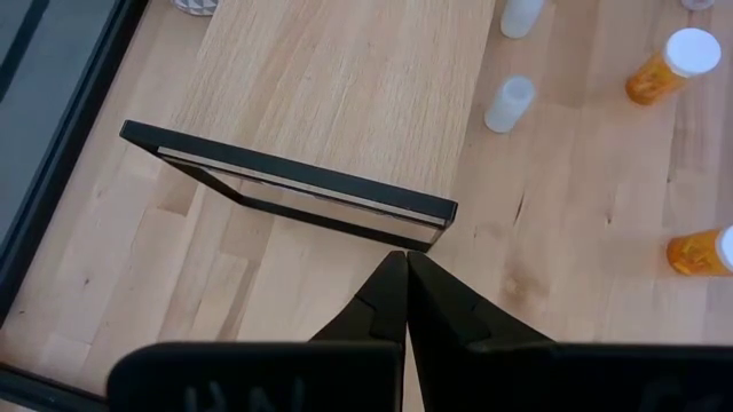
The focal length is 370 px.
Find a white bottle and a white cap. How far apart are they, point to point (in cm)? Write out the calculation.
White bottle: pixel (522, 21), depth ≈ 38.7 cm
White cap: pixel (693, 52), depth ≈ 32.9 cm
Gap across the image ≈ 14.1 cm
Depth gap = 38.7 - 32.9 = 5.8 cm
Distance = √(gap across the image² + depth gap²) = √(14.1² + 5.8²) = 15.2 cm
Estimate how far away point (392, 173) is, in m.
0.235
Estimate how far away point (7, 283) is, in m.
0.373
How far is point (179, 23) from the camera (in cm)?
43.8
